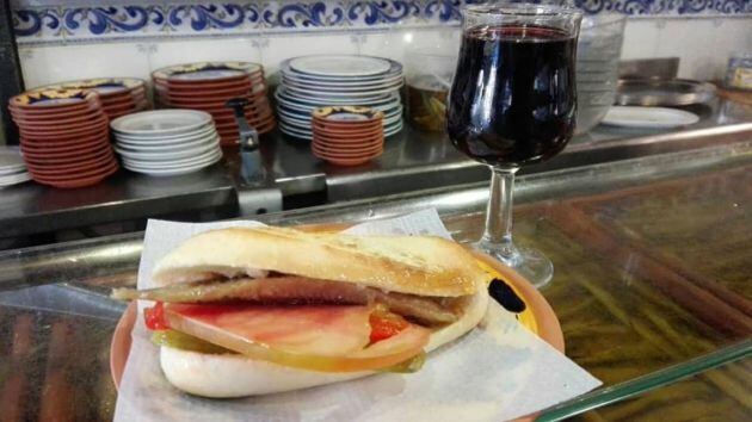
From the point at (715, 326) to the crusty bread at (327, 260) it is 160 millimeters.
The direct distance between the sliced tomato at (299, 335) and the sandwich at (306, 309) works out to 17 millimeters.
The range from the camera to the sliced tomato at (299, 335) is 326 millimeters.
The sandwich at (306, 309) appears at a camera distance of 340 millimeters.
The crusty bread at (327, 260) has a depth from the camera of 336 millimeters.
